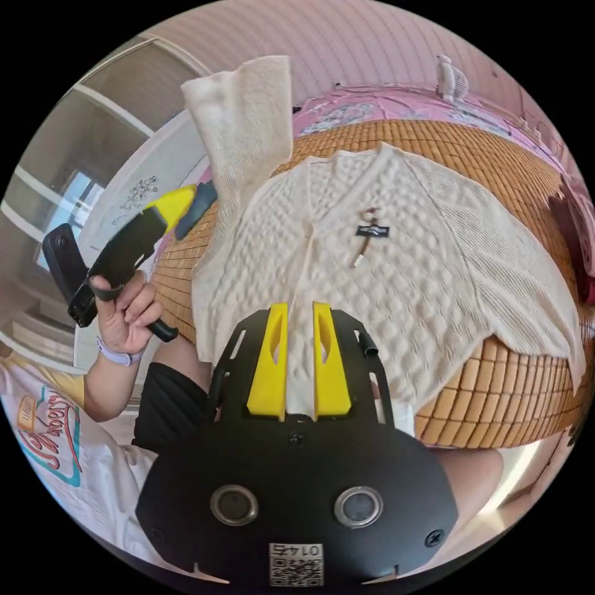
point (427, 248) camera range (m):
0.178
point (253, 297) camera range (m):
0.279
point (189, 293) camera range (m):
0.411
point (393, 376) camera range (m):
0.164
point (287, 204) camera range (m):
0.327
